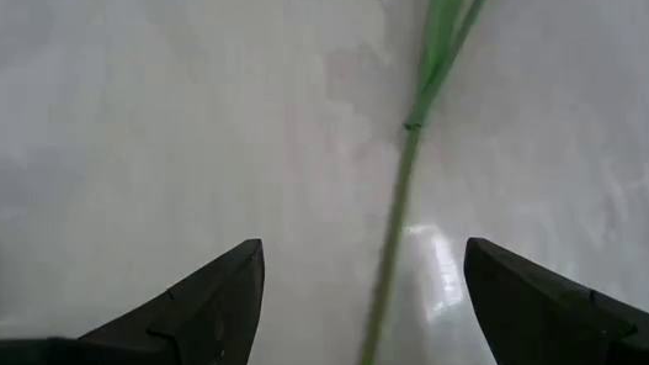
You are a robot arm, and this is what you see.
* **sensor-to-spot at <538, 5> distance:** 187 mm
* **the spot at <365, 331> distance from lens:** 138 mm
* **the spot at <291, 315> camera distance:** 140 mm
